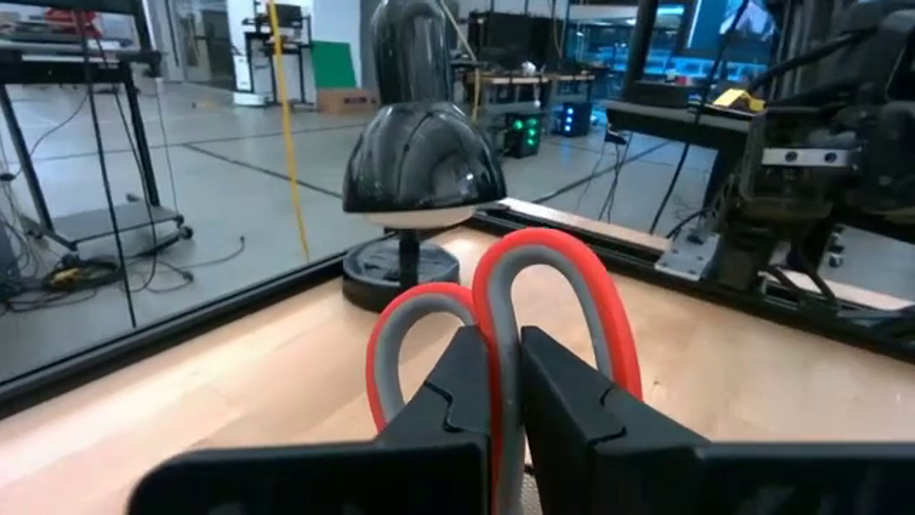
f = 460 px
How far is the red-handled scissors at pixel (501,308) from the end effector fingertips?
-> 1.1 cm.
